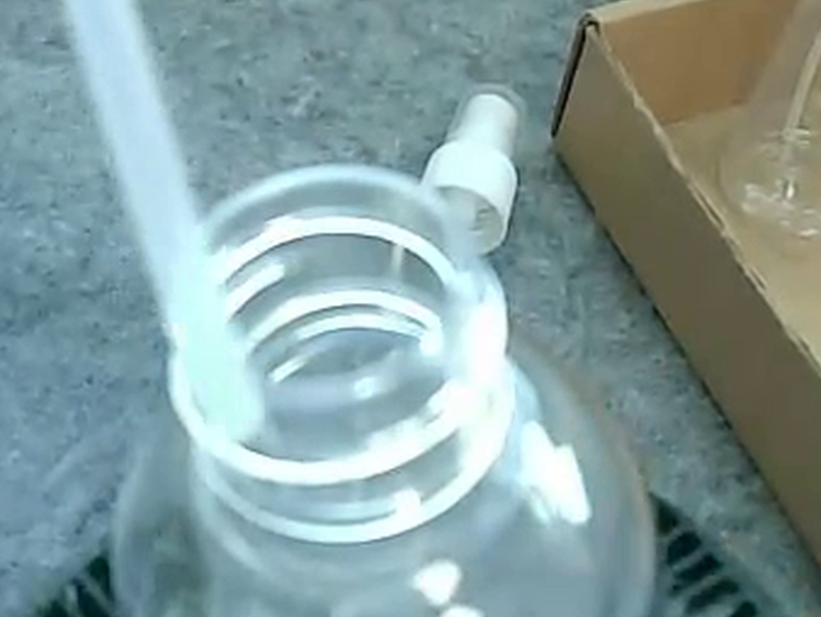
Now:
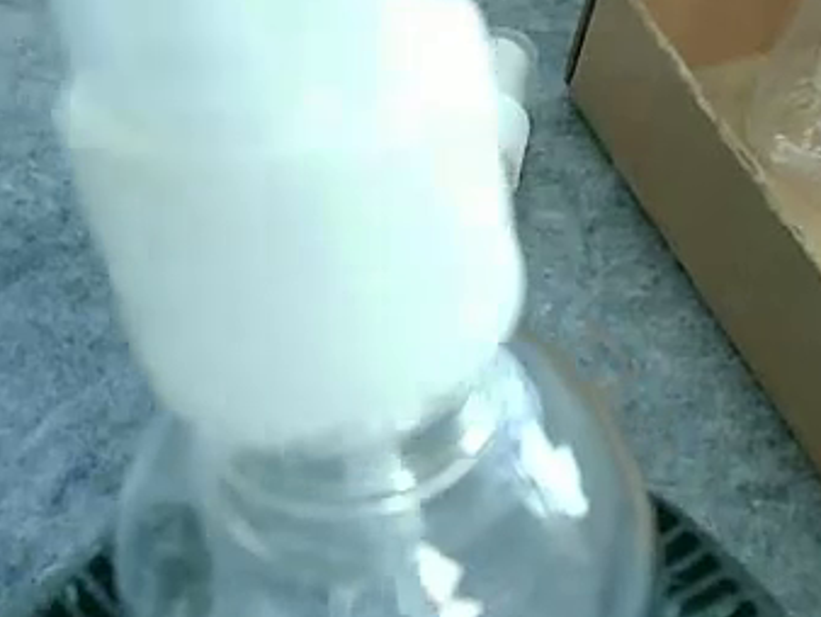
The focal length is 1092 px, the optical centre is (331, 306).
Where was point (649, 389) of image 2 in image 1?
[627, 427]
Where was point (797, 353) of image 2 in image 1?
[761, 396]
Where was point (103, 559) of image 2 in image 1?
on the gripper
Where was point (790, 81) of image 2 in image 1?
[761, 134]
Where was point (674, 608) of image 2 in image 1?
on the gripper
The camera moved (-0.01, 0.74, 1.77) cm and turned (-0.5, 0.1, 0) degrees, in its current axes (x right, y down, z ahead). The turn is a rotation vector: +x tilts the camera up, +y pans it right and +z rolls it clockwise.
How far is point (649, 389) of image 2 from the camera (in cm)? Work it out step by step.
Match in image 1: (627, 427)
Lens distortion: small
Corrected for the turn = (627, 427) rotated by (0.5, -0.1, 0) degrees = (625, 417)
Shift in y = 417 - 389 = 28 px
Pixels from centre = 417 - 306 = 111 px
Depth = (focal length * move down - pixels from centre * move ahead) / shift = (1092 * 0.74 - 111 * 1.77) / 28 = (808.08 - 196.47) / 28 = 611.61 / 28 = 21.8 cm
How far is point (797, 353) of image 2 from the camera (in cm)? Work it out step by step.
Match in image 1: (761, 396)
Lens distortion: small
Corrected for the turn = (761, 396) rotated by (0.5, -0.1, 0) degrees = (759, 386)
Shift in x = 759 - 797 = -38 px
Pixels from centre = 759 - 331 = 428 px
Depth = (focal length * move right - pixels from centre * move ahead) / shift = (1092 * (-0.01) - 428 * 1.77) / (-38) = (-10.92 - 757.56) / (-38) = -768.48 / (-38) = 20.2 cm
